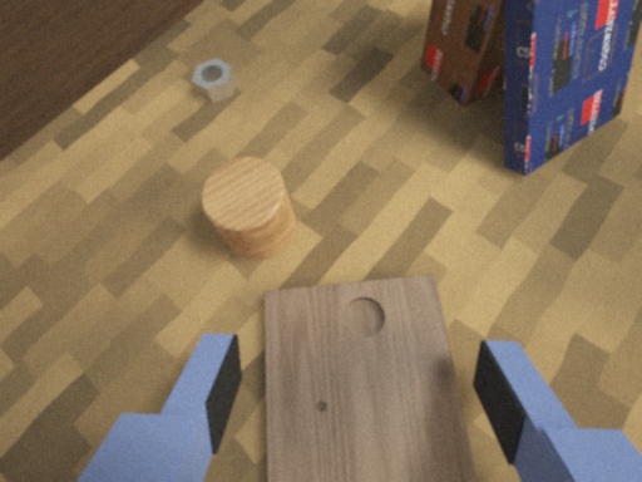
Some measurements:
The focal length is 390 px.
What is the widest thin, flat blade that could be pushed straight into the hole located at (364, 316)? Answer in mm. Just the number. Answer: 21
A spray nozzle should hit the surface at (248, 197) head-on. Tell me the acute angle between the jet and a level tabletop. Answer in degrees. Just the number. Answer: 90
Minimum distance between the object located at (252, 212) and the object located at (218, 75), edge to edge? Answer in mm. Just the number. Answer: 89
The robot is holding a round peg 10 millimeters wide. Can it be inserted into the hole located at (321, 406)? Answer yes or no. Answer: No
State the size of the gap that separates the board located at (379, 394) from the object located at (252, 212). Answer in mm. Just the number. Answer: 22
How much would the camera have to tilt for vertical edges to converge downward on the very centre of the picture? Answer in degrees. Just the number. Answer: 24
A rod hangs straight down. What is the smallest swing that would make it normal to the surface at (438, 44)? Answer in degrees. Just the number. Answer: 90
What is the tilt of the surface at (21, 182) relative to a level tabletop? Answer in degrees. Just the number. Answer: 0
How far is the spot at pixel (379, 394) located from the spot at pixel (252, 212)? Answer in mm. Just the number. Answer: 106
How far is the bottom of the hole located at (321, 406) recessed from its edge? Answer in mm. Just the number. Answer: 4
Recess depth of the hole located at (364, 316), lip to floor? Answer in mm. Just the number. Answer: 6
